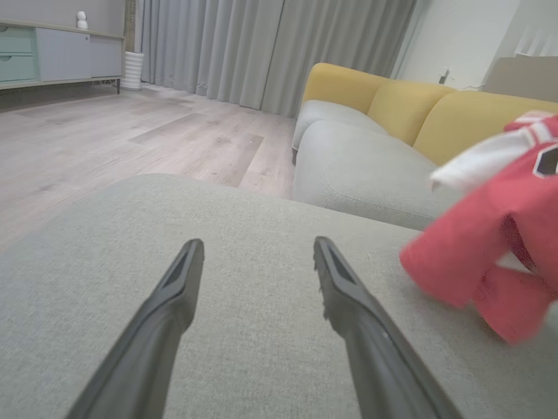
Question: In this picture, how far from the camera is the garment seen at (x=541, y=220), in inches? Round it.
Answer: 9 in

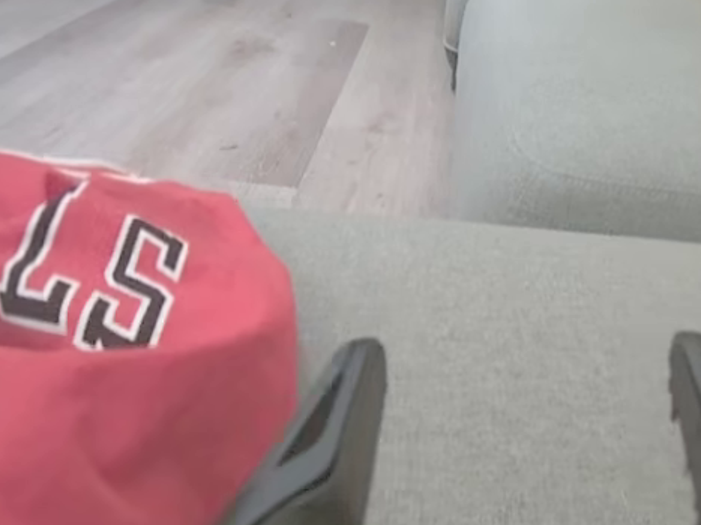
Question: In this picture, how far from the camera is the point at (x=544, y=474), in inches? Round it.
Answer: 10 in

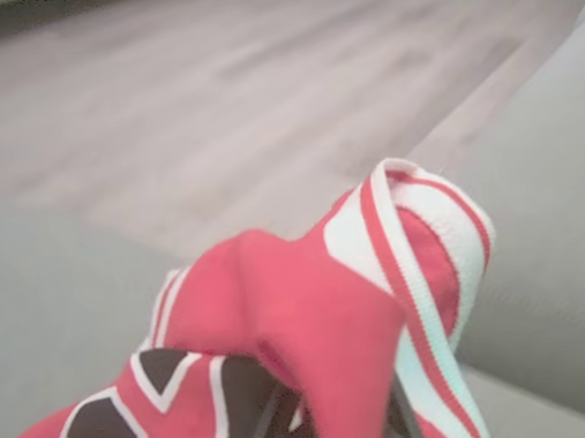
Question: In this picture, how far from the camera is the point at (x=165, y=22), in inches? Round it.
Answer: 92 in

